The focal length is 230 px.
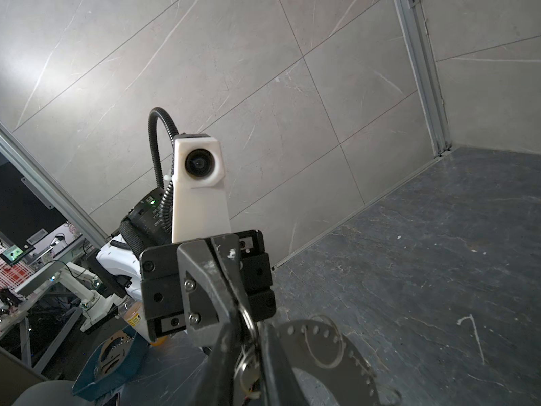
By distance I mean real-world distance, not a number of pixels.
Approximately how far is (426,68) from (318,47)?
31.3cm

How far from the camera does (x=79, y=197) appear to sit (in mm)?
582

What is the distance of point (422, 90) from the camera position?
0.72 m

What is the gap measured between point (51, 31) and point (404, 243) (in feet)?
3.04

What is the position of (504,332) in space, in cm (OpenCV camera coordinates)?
(32.4, 16.8, 35.8)

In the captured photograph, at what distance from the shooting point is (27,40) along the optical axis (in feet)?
1.52

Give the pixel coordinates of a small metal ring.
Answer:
(248, 319)

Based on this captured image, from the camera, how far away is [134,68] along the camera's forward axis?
1.746 ft

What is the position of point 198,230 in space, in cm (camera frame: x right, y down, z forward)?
(-5.6, 2.0, 16.9)

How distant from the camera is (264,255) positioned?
200 millimetres

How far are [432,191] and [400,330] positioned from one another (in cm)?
37.2

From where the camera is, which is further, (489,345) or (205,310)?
(489,345)

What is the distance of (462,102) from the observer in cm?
67.5

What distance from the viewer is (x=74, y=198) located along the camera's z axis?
0.58m

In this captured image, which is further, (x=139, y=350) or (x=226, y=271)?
(x=139, y=350)

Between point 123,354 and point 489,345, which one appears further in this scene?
point 123,354

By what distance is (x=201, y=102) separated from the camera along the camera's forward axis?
1.945 feet

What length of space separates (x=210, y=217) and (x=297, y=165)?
22.21 inches
